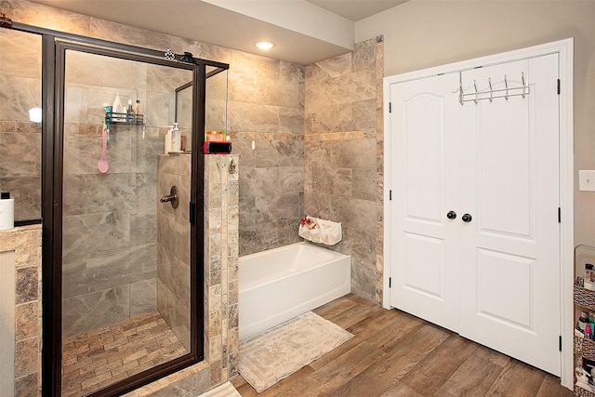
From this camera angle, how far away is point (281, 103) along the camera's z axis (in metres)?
3.72

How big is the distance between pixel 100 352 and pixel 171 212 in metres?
0.96

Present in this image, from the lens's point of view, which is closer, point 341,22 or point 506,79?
point 506,79

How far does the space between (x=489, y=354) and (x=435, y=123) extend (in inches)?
72.2

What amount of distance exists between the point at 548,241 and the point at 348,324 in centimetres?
164

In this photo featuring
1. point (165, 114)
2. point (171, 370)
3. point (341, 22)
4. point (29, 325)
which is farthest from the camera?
point (341, 22)

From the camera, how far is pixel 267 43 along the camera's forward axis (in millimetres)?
3117

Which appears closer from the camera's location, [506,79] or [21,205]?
[21,205]

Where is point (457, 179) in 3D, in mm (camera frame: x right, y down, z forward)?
(1279, -148, 2621)

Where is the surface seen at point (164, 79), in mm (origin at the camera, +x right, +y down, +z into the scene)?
(-847, -755, 2086)

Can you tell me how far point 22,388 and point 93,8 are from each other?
2442 mm

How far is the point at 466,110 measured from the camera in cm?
254

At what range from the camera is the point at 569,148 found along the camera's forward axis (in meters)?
2.06

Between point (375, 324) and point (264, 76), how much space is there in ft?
8.93

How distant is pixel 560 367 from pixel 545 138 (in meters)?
1.51

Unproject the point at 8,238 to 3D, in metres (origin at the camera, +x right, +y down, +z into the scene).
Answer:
(-1.32, 0.18, 1.50)

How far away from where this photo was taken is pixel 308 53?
11.3 ft

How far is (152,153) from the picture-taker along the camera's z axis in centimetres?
240

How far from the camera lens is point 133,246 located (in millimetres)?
2375

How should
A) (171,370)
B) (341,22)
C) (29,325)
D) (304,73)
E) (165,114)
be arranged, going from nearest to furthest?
(29,325) → (171,370) → (165,114) → (341,22) → (304,73)

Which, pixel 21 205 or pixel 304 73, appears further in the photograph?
pixel 304 73

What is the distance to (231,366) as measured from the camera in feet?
7.14

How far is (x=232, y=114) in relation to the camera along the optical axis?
336 cm
